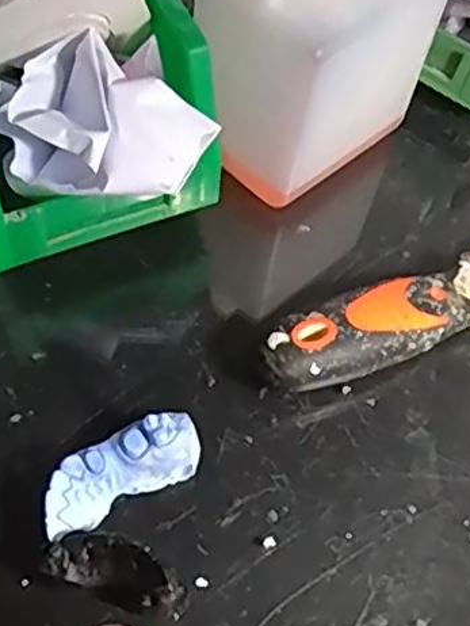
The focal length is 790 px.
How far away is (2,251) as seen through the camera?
303 mm

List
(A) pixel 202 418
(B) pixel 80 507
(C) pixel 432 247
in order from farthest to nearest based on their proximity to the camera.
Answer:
(C) pixel 432 247 > (A) pixel 202 418 > (B) pixel 80 507

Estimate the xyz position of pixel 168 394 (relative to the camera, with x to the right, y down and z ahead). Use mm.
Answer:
(-26, 32, 312)

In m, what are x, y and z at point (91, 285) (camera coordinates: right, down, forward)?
(-0.064, -0.012, 0.347)

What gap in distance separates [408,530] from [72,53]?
0.223 metres

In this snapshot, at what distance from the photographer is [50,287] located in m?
0.335

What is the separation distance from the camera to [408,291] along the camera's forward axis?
0.320m

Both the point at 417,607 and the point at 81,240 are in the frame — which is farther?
the point at 81,240

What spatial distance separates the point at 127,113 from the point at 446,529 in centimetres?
19.2

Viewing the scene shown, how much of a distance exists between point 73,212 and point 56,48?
2.57 inches

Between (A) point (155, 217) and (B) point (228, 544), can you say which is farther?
(A) point (155, 217)

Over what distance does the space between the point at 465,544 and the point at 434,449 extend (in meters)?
0.036

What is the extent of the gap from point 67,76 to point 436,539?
0.228m

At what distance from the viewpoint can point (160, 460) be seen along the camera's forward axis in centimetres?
28.3

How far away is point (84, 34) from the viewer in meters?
0.304

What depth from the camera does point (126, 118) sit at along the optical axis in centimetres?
29.1

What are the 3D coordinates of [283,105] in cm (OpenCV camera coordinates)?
(1.9, -8.3, 31.6)

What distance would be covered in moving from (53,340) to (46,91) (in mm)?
100

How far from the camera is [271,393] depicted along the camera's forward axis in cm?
31.9

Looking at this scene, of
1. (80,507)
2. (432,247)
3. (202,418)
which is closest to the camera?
(80,507)

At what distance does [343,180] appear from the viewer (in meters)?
0.386

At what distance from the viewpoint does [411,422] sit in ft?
1.043

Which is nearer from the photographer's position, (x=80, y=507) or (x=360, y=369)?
(x=80, y=507)
